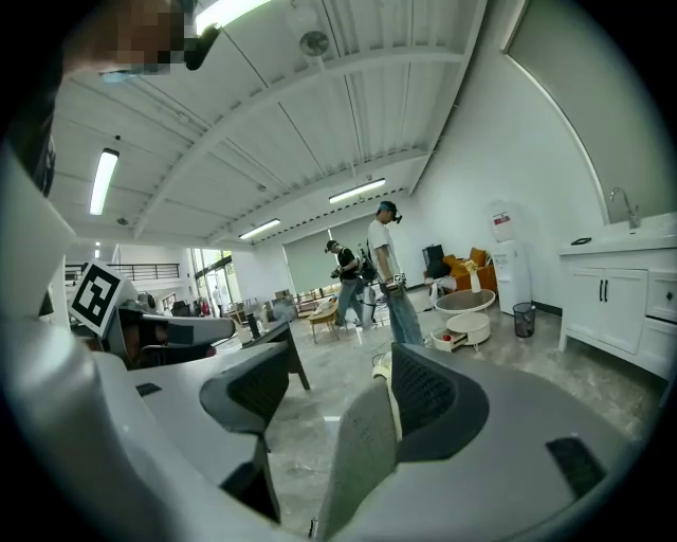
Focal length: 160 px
Input: is point (340, 217) more distant from the lens than point (295, 152)
(Y/N)
Output: Y.
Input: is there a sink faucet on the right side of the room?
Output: yes, there's a tall curved faucet above the white cabinet.
Input: What depth would a depth sensor at the camera report for point (217, 323)? (in m)
Output: 0.14
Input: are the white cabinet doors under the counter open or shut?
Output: they're shut
Input: distance from camera to the people located at (386, 275)? (in m)
Output: 1.34
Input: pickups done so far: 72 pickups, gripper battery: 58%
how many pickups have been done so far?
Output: 72 pickups have been done so far.
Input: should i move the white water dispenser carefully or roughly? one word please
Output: carefully
Input: distance point (217, 323) and the people located at (386, 275)
(in m)
Output: 1.31
